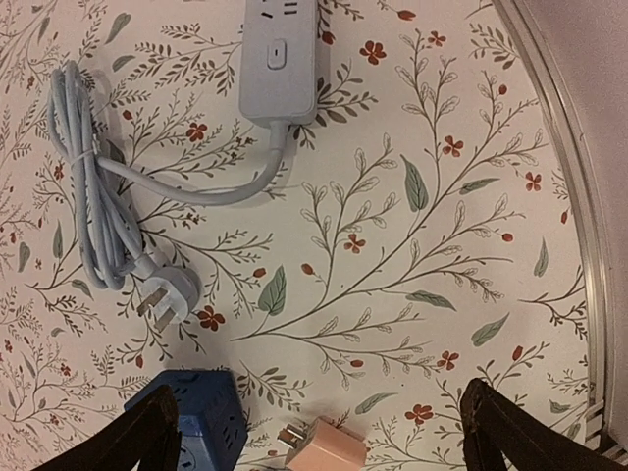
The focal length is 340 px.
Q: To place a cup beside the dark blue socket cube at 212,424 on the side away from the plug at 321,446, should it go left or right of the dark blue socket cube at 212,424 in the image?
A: left
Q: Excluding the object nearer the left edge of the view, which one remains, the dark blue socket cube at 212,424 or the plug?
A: the plug
